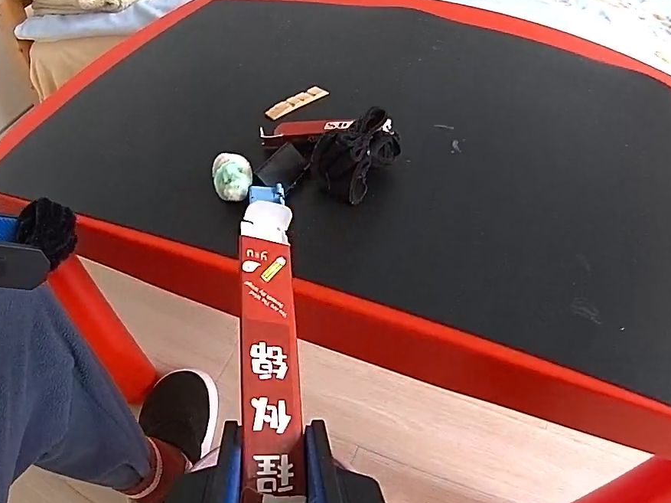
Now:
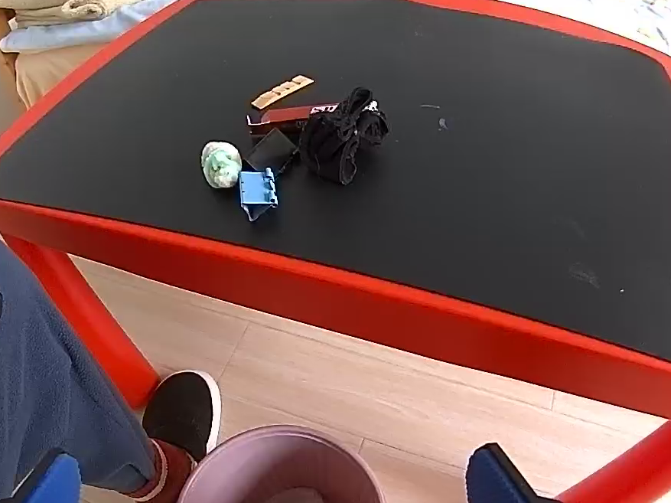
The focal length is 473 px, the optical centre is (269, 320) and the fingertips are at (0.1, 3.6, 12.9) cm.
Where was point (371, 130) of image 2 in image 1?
[384, 151]
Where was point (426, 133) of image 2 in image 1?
[439, 155]
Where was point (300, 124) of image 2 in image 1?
[313, 139]
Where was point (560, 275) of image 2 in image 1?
[562, 308]
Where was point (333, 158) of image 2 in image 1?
[344, 176]
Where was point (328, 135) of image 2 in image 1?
[341, 153]
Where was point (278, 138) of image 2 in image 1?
[290, 153]
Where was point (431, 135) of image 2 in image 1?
[444, 157]
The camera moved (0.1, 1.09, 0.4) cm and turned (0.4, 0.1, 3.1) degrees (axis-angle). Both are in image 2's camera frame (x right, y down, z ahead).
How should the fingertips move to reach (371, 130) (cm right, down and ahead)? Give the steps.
Same point in image 1: (384, 151)
Lens distortion: too large to triangulate
Depth ≈ 27.9 cm
Right of the camera ≈ 6.5 cm
Down from the camera ≈ -12.1 cm
From the fingertips = (right, down, depth) − fingertips = (6.5, -12.1, 27.9) − (0.1, 3.6, 12.9) = (6.4, -15.7, 15.0) cm
If I closed now, would that point be between the fingertips? no
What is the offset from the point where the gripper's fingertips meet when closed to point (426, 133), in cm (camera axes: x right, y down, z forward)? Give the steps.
Same point in image 1: (439, 155)
Lens distortion: too large to triangulate
Depth ≈ 29.9 cm
Right of the camera ≈ 11.0 cm
Down from the camera ≈ -13.1 cm
From the fingertips = (right, down, depth) − fingertips = (11.0, -13.1, 29.9) − (0.1, 3.6, 12.9) = (10.9, -16.7, 17.0) cm
If I closed now, would that point be between the fingertips? no
